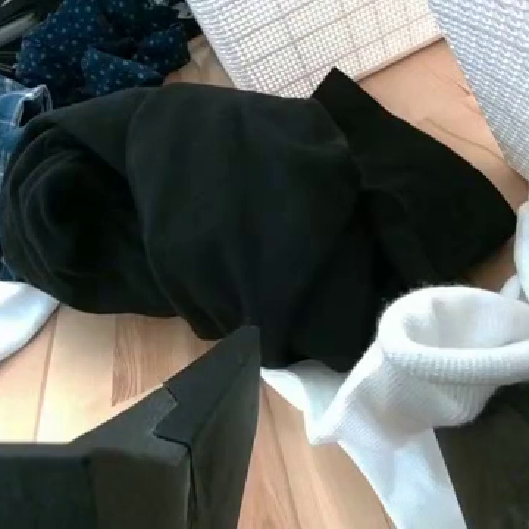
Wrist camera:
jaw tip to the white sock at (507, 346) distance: 4.5 cm.
